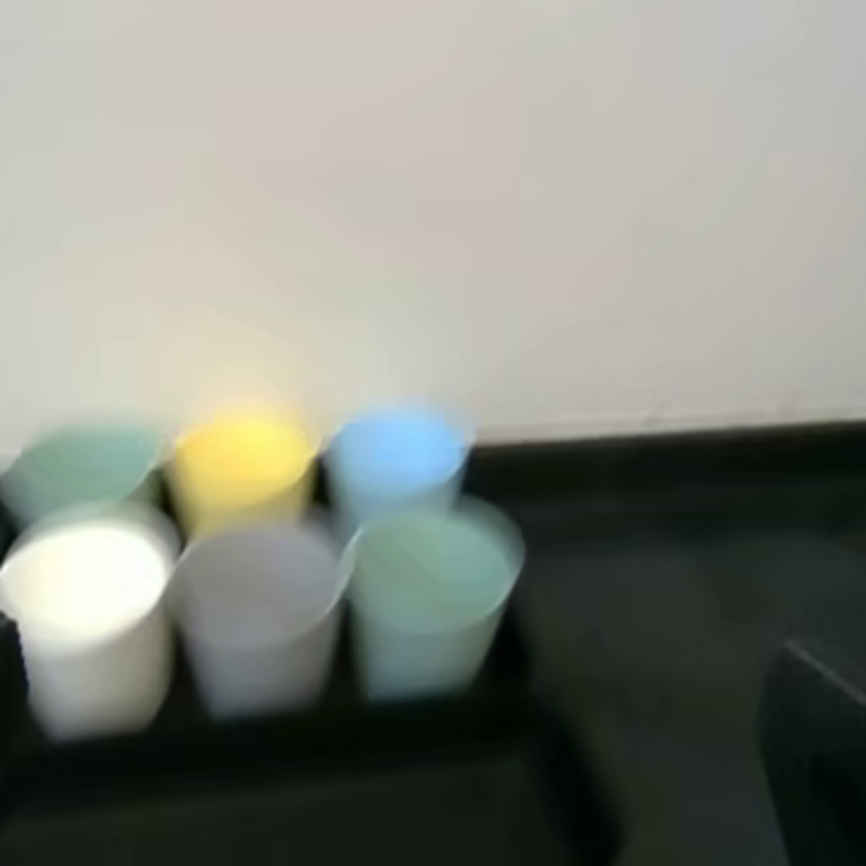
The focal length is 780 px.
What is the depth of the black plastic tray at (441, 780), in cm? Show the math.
Physical span ≈ 24.5 cm
Edge pixels: (28, 749), (574, 743)
Span in the image = √((574 − 28)² + (749 − 743)²) = 546 px
Distance = focal length × physical span / span in the image = 780 × 24.5 / 546 = 35.0 cm
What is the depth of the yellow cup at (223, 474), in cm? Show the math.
Physical span ≈ 8.2 cm
Edge pixels: (172, 484), (314, 457)
Span in the image = √((314 − 172)² + (484 − 457)²) = 145 px
Distance = focal length × physical span / span in the image = 780 × 8.2 / 145 = 44.1 cm
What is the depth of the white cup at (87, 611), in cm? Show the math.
Physical span ≈ 10.1 cm
Edge pixels: (70, 520), (110, 733)
Span in the image = √((110 − 70)² + (733 − 520)²) = 217 px
Distance = focal length × physical span / span in the image = 780 × 10.1 / 217 = 36.3 cm
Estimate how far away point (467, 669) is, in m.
0.364
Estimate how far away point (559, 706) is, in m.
0.371
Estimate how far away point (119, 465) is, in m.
0.447
